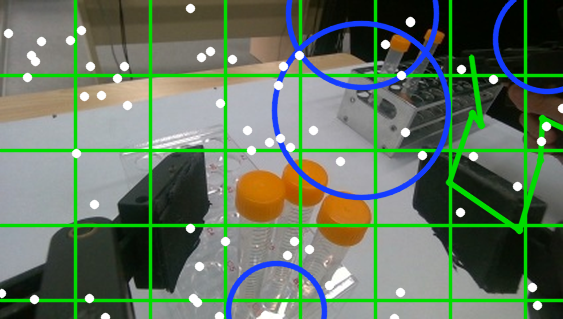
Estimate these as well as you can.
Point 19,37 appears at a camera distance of 202 cm.
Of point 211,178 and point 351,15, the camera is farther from point 351,15.
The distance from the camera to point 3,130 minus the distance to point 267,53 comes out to -191 cm.
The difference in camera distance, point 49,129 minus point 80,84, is -136 cm.
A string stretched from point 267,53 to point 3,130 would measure 207 cm.
